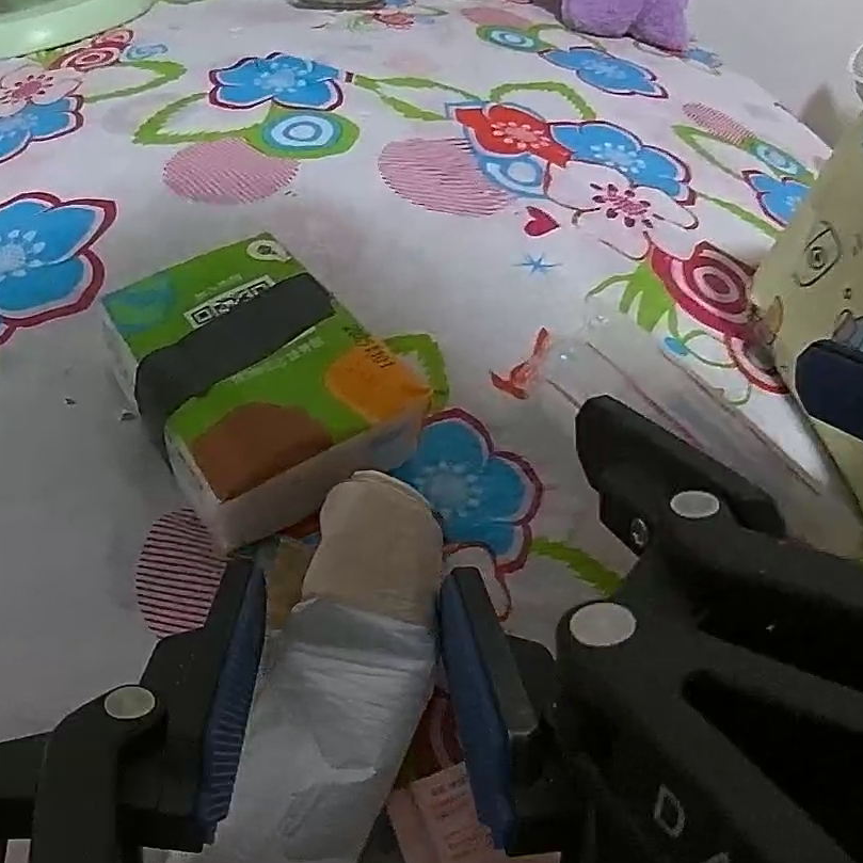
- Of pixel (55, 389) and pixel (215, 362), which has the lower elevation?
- Pixel (55, 389)
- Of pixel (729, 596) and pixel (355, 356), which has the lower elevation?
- Pixel (355, 356)
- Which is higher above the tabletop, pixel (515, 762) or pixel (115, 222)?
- Pixel (515, 762)
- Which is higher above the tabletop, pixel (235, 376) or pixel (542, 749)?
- Pixel (542, 749)
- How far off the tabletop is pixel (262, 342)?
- 24 millimetres
